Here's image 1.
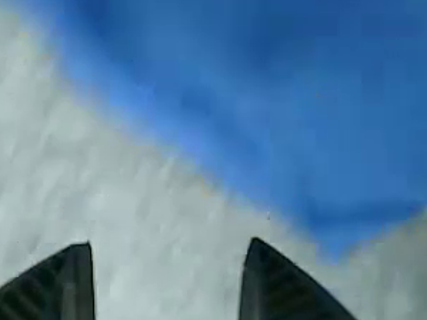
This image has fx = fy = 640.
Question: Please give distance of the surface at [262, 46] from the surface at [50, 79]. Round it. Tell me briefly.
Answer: Straight line: 6 cm.

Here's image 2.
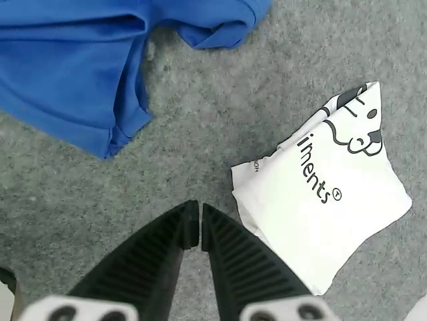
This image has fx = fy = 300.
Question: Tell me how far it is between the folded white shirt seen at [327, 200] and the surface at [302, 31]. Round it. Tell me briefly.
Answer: Roughly 15 cm.

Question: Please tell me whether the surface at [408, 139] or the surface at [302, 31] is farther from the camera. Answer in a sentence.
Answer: The surface at [408, 139] sits farther back.

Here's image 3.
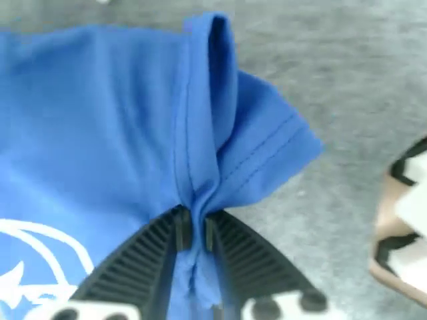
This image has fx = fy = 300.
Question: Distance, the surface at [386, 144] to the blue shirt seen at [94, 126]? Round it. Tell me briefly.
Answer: Straight line: 15 cm.

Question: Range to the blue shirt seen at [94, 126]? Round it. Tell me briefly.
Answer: 15 cm from the camera.

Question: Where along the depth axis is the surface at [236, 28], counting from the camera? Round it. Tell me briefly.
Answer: 15 cm, roughly.

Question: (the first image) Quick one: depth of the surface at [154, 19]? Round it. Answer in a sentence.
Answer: The depth is 18 cm.

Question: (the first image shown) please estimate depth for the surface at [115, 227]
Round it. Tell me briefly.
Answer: Roughly 20 cm.

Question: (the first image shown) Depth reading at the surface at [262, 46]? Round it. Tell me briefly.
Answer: Maybe 19 cm.

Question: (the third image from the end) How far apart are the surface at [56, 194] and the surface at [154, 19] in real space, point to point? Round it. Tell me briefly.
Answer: approx 6 cm

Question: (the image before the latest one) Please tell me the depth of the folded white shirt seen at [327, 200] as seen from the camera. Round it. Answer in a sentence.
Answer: I'd say 28 cm.

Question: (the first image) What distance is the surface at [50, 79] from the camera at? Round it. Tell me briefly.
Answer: 19 cm from the camera.

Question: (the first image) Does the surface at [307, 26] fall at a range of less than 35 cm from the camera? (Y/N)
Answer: Y

